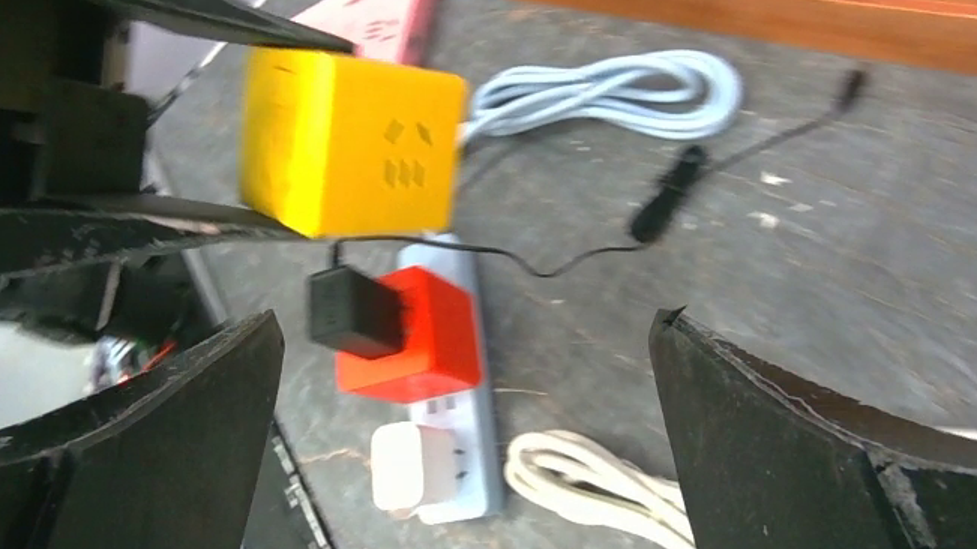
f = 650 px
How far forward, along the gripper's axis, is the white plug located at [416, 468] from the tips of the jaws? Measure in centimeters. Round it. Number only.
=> 4
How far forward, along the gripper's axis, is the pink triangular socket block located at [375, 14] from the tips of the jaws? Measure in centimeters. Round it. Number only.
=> 39
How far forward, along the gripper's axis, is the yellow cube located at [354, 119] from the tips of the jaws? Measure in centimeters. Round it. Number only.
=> 8
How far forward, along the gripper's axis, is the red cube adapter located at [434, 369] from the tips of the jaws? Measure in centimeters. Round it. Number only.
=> 8
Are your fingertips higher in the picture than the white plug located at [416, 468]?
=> yes
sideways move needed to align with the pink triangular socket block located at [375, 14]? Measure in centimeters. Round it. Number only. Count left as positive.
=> 8
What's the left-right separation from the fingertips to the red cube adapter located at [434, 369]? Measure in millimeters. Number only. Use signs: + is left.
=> 18
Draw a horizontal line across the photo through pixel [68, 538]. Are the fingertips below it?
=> no
